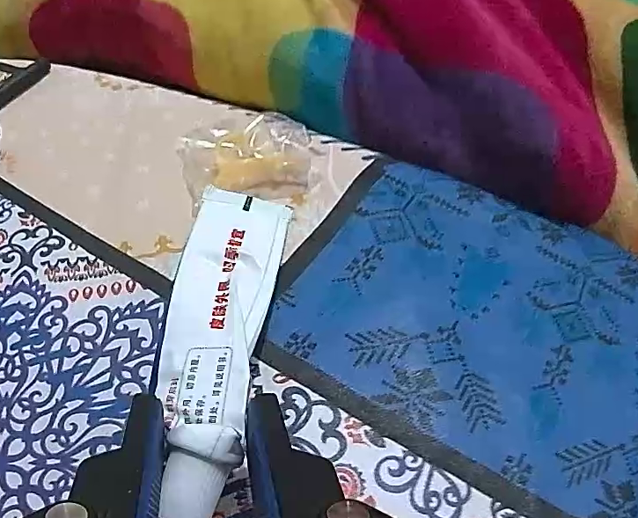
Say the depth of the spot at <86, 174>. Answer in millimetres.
about 212 millimetres
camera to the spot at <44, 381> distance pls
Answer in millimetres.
about 146 millimetres
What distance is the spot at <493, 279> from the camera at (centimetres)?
about 18.5 centimetres
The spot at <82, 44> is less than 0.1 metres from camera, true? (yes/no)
no
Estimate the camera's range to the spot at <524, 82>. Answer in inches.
about 9.5 inches
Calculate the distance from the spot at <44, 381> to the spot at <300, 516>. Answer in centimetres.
about 10.6 centimetres
